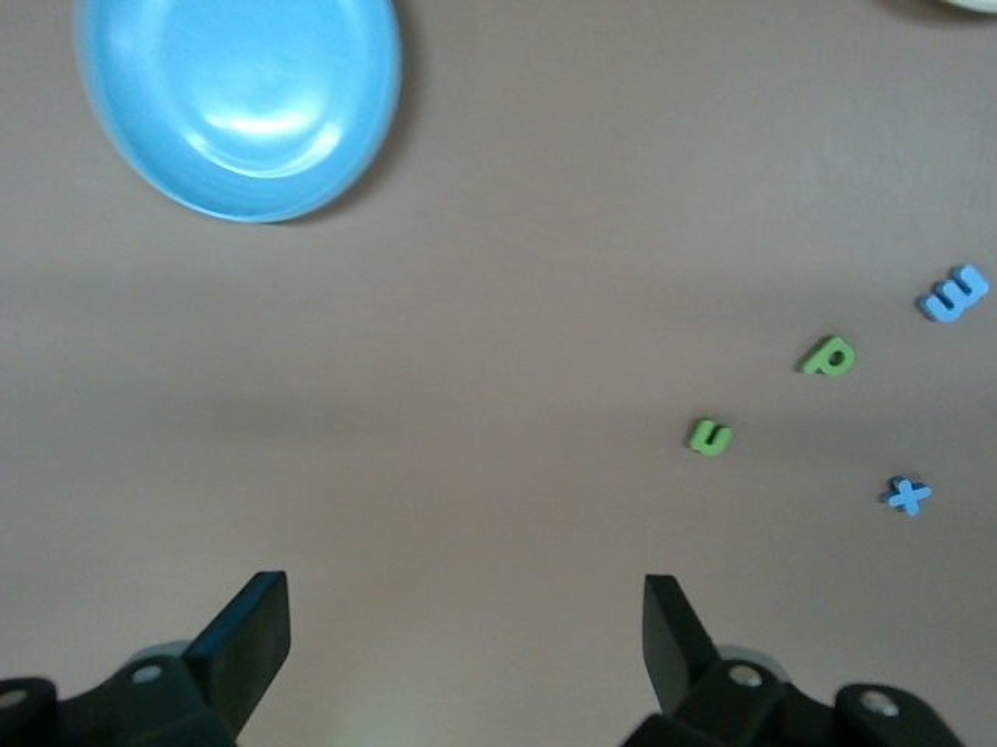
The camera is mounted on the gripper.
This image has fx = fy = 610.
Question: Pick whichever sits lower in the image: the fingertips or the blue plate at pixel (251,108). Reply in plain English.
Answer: The fingertips are lower in the image.

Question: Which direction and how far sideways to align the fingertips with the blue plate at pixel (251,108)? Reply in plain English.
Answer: About 16cm to the left, I think.

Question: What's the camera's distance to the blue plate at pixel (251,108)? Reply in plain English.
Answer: That's 39cm.

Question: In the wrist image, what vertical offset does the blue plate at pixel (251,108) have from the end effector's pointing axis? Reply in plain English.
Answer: About 22cm up.

